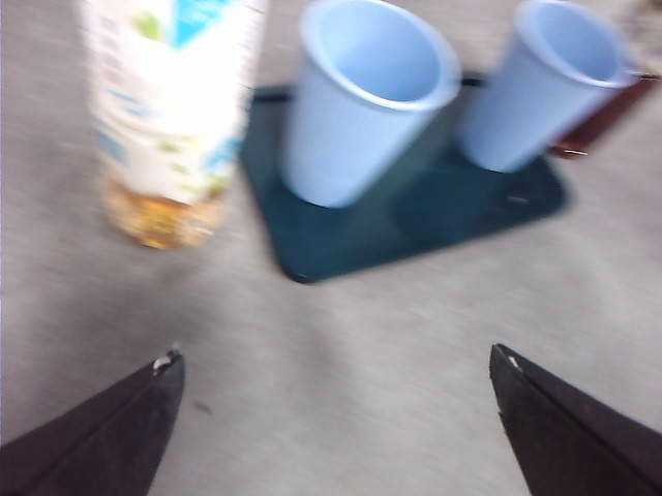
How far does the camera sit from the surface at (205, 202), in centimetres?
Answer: Around 25.4 cm.
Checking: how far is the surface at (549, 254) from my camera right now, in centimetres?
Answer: Around 37.5 cm.
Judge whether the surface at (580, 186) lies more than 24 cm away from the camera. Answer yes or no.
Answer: Yes.
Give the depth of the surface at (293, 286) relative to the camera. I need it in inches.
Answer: Around 11.5 in.
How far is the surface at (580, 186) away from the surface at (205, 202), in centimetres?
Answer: Around 34.3 cm.
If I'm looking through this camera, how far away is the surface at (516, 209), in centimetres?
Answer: Around 38.3 cm.
